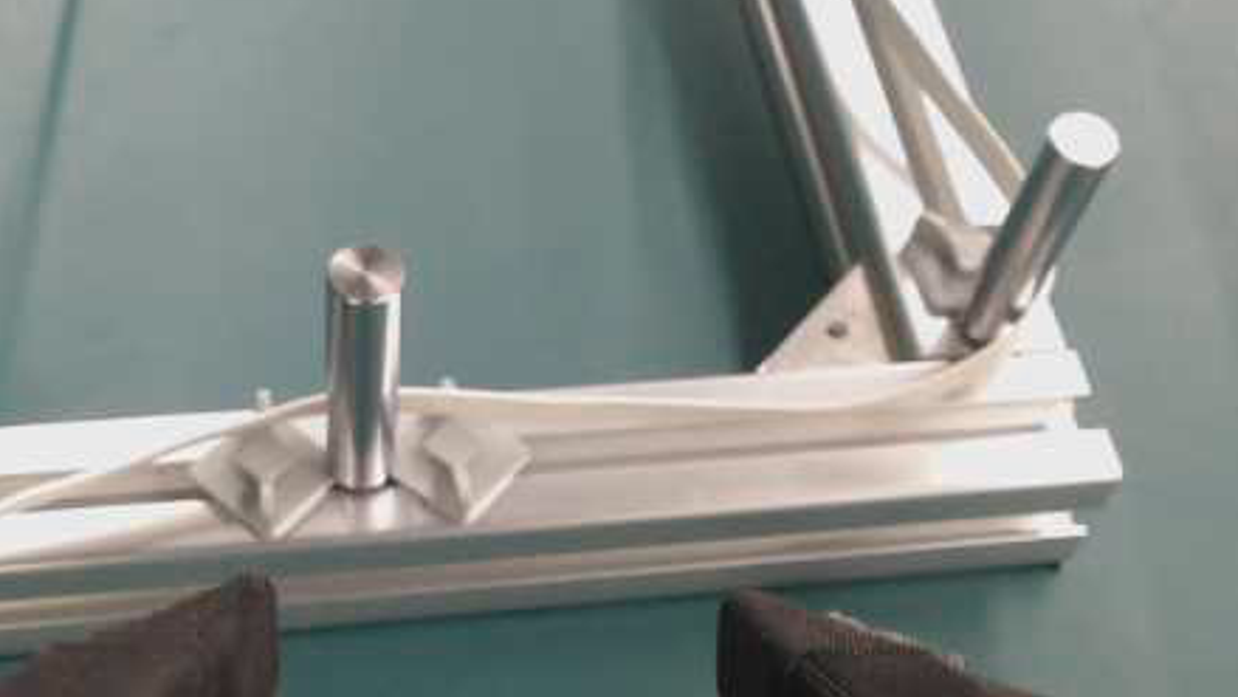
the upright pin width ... 11 millimetres
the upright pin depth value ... 287 millimetres
